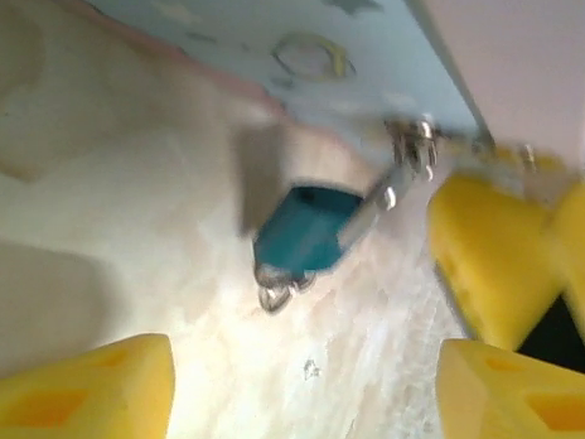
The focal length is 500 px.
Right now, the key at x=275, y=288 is 5.9 centimetres from the gripper tips.
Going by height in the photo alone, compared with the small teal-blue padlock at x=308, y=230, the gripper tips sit lower.
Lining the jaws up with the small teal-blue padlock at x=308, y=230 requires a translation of 0.0 centimetres right and 0.9 centimetres up.
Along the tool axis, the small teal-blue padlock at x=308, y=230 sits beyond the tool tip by 3.3 centimetres.
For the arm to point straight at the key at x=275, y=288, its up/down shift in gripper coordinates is 2.4 centimetres down.
